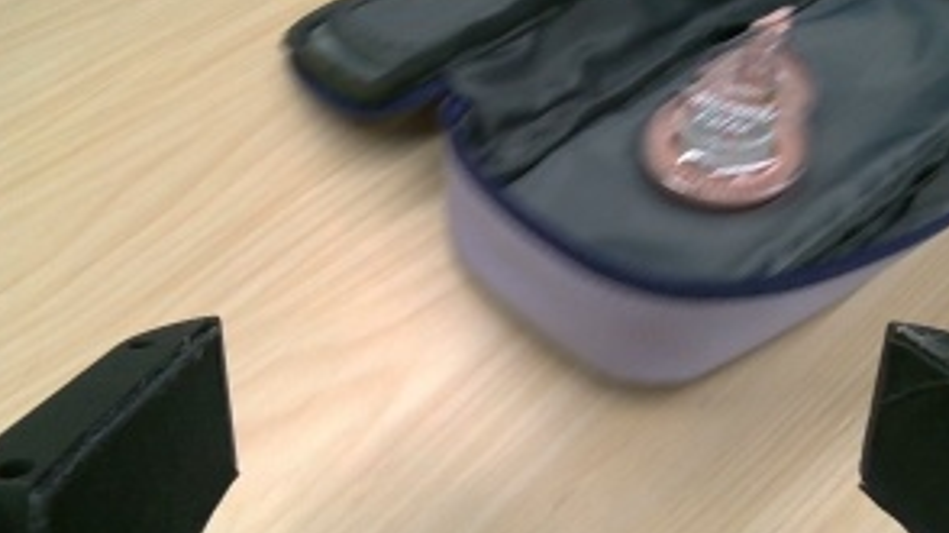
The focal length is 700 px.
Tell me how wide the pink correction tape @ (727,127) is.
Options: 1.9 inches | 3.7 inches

1.9 inches

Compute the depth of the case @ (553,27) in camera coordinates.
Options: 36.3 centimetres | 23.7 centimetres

23.7 centimetres

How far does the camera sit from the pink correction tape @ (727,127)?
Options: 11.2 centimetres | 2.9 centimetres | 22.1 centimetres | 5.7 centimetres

22.1 centimetres

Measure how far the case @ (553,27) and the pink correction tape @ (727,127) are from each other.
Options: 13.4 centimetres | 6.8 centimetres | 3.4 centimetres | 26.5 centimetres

6.8 centimetres

